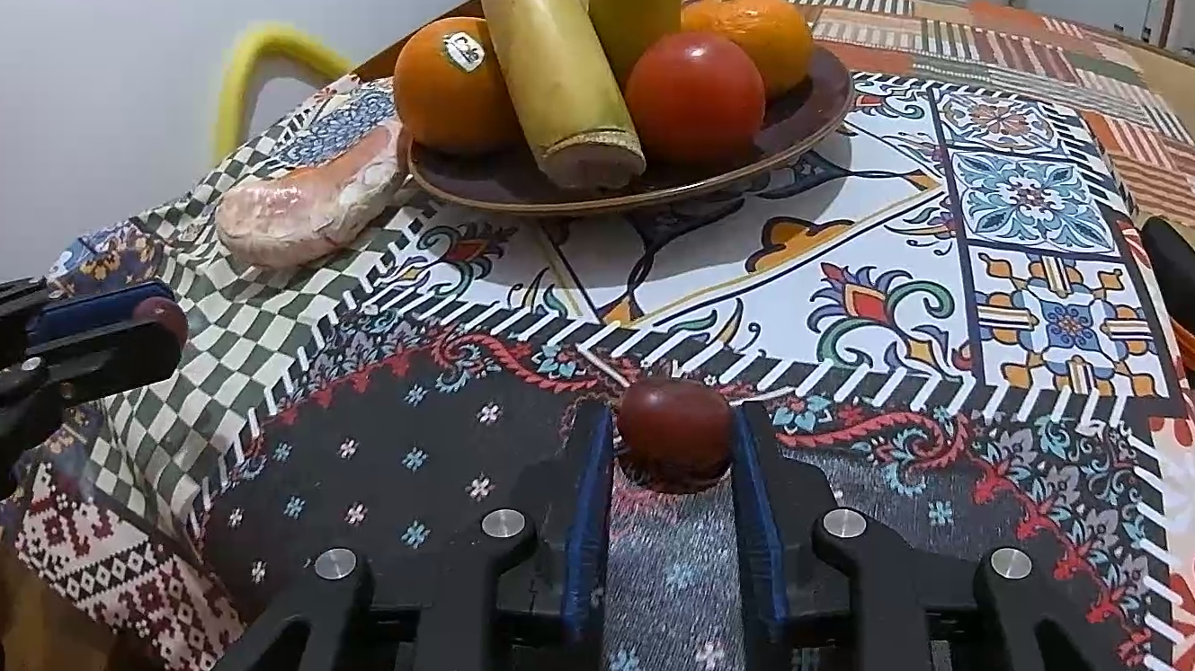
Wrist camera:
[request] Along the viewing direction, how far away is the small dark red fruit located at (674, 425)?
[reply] 11.4cm.
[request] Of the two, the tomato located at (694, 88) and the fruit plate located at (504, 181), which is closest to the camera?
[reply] The tomato.
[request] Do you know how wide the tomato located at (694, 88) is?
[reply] 4.7cm.
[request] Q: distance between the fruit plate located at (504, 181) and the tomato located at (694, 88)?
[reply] 8.4cm.
